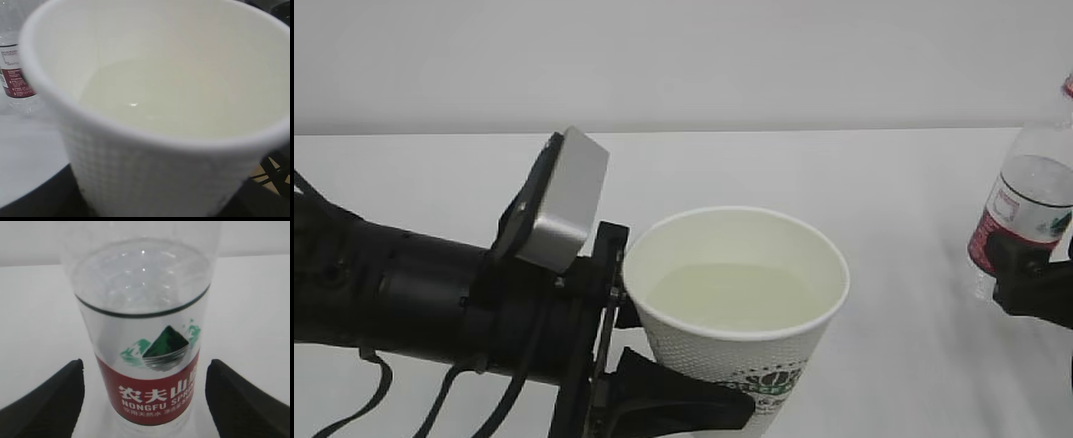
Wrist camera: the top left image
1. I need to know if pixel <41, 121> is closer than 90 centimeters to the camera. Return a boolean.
True
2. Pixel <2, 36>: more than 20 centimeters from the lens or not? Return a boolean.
True
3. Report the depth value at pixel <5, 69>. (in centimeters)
The depth is 38.7 centimeters.
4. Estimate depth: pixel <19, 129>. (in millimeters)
It's roughly 361 millimeters from the lens.
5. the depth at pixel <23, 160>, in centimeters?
The depth is 31.7 centimeters.
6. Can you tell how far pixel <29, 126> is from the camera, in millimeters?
Depth: 370 millimeters.
